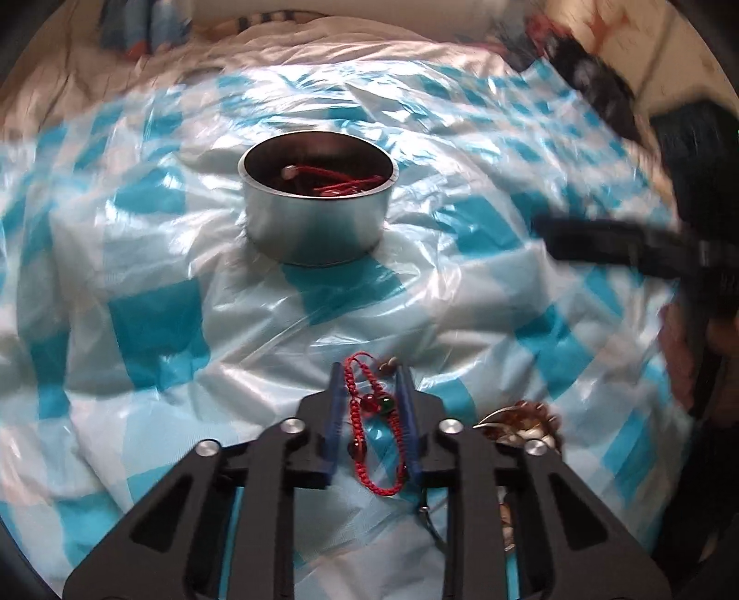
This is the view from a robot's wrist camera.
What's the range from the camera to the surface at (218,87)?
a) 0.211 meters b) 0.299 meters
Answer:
b
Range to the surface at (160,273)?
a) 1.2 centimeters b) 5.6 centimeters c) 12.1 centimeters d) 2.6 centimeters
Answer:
c
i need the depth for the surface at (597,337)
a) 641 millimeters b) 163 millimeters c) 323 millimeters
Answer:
b
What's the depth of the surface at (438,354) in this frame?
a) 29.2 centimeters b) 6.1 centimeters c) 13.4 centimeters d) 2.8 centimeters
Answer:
c
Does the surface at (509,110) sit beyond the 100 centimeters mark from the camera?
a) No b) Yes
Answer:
a
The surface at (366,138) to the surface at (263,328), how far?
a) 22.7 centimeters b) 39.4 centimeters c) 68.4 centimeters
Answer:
a
